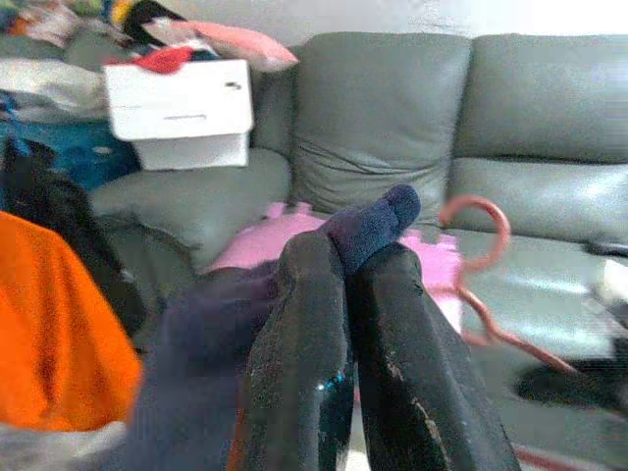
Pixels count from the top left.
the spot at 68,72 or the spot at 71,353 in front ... the spot at 71,353
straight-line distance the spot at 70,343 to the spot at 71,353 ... 0.02 meters
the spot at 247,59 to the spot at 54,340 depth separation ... 0.46 meters
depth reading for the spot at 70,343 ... 0.67 meters
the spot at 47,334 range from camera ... 0.65 meters
